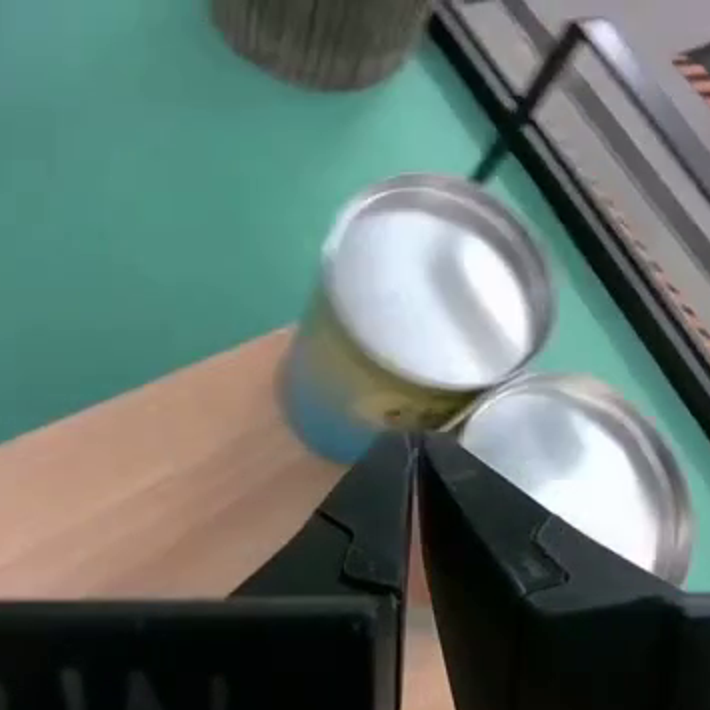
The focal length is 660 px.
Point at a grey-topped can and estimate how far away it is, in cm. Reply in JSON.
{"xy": [331, 43], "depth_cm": 34.2}
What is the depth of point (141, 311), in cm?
29.2
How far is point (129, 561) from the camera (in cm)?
21.6
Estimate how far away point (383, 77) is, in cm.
37.4
